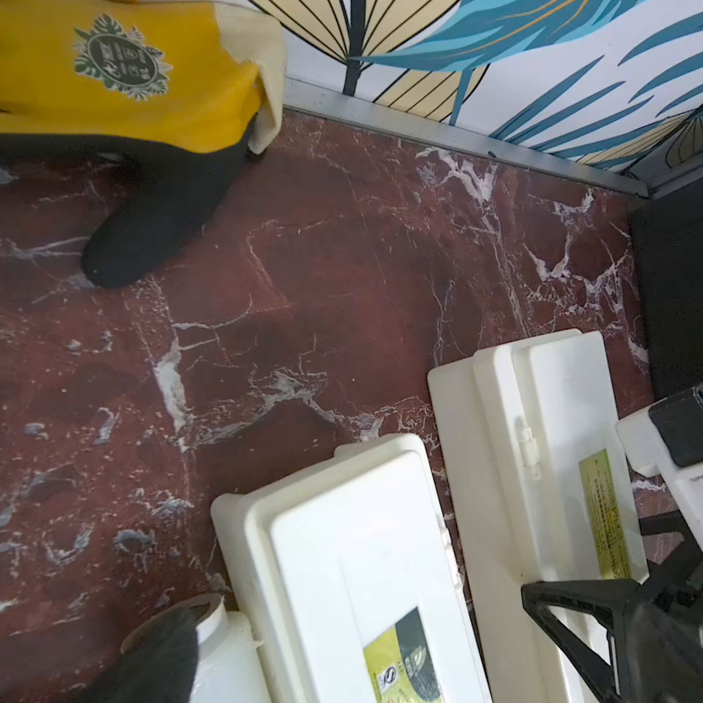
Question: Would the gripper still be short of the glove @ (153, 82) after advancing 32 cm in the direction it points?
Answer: No

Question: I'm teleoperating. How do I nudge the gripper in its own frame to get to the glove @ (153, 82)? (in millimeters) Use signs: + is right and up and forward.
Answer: [-127, 112, 194]

